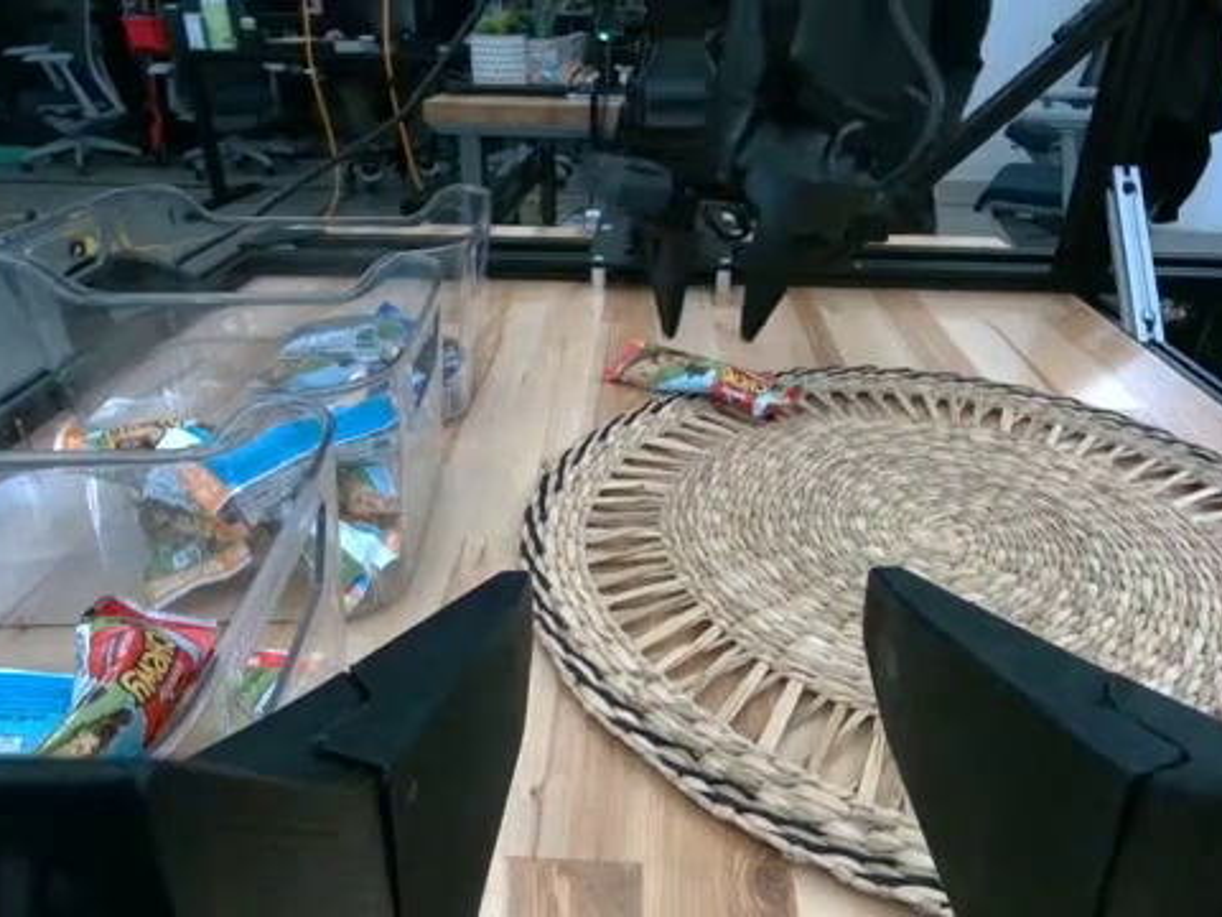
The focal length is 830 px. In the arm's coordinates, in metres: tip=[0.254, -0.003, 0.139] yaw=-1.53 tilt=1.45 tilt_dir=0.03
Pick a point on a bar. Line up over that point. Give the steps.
Bar: pixel (698, 383)
Going straight down, the gripper lands: below the picture
Gap right in the picture ~ 0.034 m
Gap up in the picture ~ 0.383 m
Picture right, in the arm's axes = (cos(yaw), sin(yaw)) = (cos(-1.53), sin(-1.53)) = (0.041, -0.999)
Picture up, in the arm's axes = (-sin(yaw), cos(yaw)) = (0.999, 0.041)
Move = gap right * picture right + gap up * picture up = 0.034 * (0.041, -0.999) + 0.383 * (0.999, 0.041) = (0.384, -0.018) m
Target = tip + move = (0.254, -0.003) + (0.384, -0.018) = (0.638, -0.021) m
Length of the move = sqrt(0.384**2 + (-0.018)**2) = 0.384 m
Lined up already (within 0.02 m)? 0.384 >= 0.02, so no
